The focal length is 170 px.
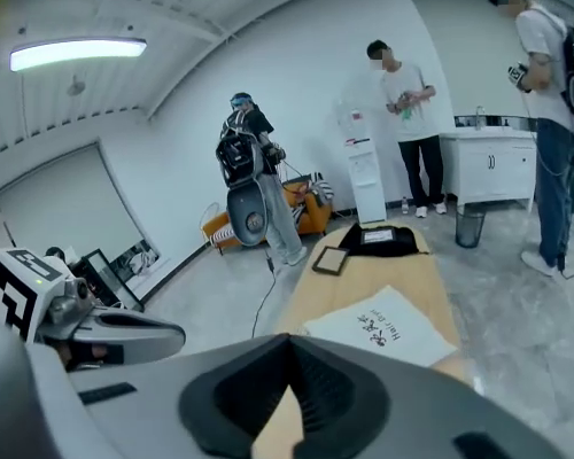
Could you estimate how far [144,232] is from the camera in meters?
2.235

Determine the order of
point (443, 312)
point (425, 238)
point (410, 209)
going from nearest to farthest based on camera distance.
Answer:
point (443, 312) → point (425, 238) → point (410, 209)

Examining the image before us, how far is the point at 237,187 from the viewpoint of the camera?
47.24 inches

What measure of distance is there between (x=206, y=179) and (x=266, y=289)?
2.036 m

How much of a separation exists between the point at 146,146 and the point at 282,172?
2290 millimetres

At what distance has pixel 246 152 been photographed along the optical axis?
3.765 ft

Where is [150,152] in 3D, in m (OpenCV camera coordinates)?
(-2.178, -1.307, 2.334)

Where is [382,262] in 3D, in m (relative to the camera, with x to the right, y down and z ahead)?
(0.340, 0.110, 0.554)

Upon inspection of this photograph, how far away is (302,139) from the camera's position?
1867 mm

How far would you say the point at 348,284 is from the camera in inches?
20.90

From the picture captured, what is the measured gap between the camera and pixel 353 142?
1476 millimetres

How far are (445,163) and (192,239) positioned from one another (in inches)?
142.96

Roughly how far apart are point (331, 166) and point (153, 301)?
2.925 metres

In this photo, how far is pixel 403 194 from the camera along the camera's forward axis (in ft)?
5.598

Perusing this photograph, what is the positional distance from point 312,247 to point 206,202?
6.496 feet

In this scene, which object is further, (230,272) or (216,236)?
(216,236)

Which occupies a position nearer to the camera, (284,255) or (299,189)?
(284,255)

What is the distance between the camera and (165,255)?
7.996 feet

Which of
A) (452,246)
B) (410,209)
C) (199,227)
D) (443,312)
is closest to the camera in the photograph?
(443,312)

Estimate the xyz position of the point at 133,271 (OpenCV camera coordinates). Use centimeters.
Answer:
(-221.4, 53.0, 198.8)

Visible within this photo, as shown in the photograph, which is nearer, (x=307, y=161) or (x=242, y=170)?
(x=242, y=170)

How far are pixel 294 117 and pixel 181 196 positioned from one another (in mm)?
2201

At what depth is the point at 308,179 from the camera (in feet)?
6.548
